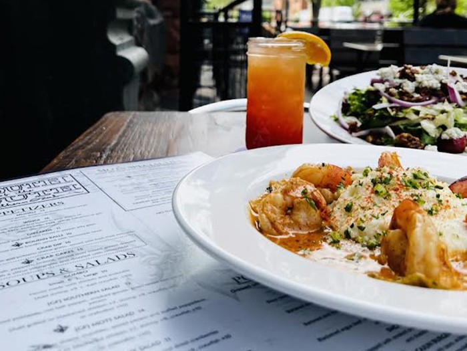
Looking at this photo, is the cooked shrimp located at (417, 249) or the red onion slice located at (407, 103) farther from where the picture was taken? the red onion slice
How far is the red onion slice located at (407, 103) located from the candied walnut located at (407, 141) (cm)? approx. 8.8 cm
Before I pick it up, is the cooked shrimp located at (417, 249) wider than 2 cm? (yes/no) yes
How broad is the orange colored drink located at (274, 91) (cm)? approx. 5.7 cm
Now find how far the cooked shrimp located at (417, 249) is from the orange slice garnish located at (311, 47). (in cm) approx. 34.5 cm
If you measured the red onion slice located at (407, 103) with a tape, what would you get along its longest side (cm)? approx. 6.5 cm
